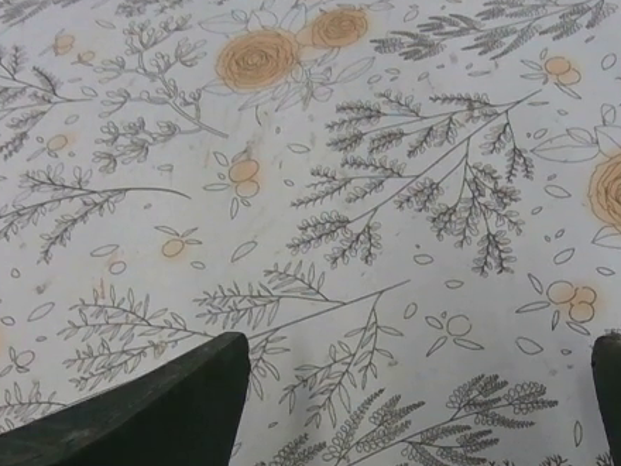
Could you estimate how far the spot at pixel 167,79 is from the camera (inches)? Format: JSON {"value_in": 12.0}
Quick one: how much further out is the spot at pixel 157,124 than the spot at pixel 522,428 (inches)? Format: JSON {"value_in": 4.5}
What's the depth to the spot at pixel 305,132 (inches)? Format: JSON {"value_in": 10.5}
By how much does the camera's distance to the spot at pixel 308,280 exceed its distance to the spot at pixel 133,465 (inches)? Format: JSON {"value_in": 5.1}
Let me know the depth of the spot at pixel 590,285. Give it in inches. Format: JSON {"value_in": 7.6}
